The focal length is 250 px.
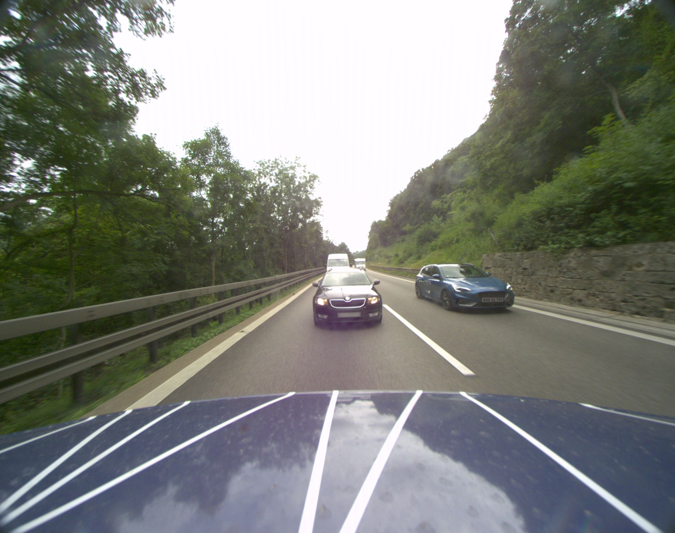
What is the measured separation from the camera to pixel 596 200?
6778mm

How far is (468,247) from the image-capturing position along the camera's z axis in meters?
17.4

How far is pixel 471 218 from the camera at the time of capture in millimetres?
19764

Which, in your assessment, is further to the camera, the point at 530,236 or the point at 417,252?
the point at 417,252

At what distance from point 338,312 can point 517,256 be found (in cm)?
830

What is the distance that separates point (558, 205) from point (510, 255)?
102 inches

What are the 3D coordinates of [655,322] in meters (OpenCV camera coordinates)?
(6.77, 1.20, 5.32)

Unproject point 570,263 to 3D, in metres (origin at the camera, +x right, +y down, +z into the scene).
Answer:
(7.04, -0.09, 7.54)

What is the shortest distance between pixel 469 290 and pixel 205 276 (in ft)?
52.6

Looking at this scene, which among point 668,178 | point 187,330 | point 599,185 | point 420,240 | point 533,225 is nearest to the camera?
point 187,330

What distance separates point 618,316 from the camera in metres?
5.97

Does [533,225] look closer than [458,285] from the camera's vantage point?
No

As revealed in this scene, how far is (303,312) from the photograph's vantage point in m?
9.17

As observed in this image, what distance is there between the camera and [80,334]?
3163 mm

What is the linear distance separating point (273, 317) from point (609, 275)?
9.48m

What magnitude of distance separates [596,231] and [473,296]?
375 centimetres

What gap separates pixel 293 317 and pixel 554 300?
27.2 feet

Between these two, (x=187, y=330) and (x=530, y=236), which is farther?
(x=530, y=236)

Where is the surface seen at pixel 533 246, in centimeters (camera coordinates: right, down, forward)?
(740, -73, 942)

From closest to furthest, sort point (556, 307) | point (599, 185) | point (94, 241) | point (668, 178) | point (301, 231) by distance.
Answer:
point (668, 178)
point (599, 185)
point (556, 307)
point (94, 241)
point (301, 231)

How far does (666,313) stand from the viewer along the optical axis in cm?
516

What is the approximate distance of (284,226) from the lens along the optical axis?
115 ft

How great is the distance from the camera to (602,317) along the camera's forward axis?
6.29 metres
